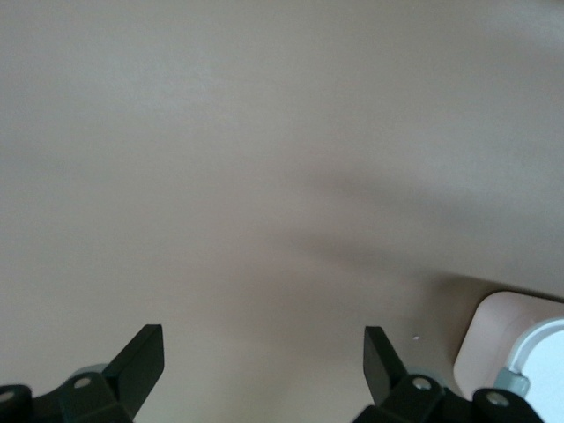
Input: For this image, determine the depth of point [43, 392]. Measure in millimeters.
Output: Roughly 627 millimeters.
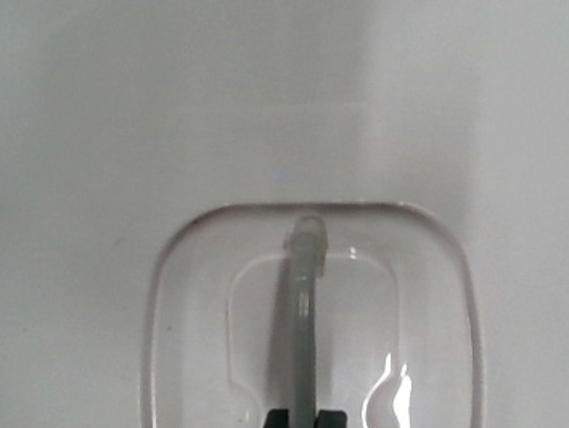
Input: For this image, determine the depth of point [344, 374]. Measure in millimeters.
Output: Roughly 178 millimeters.
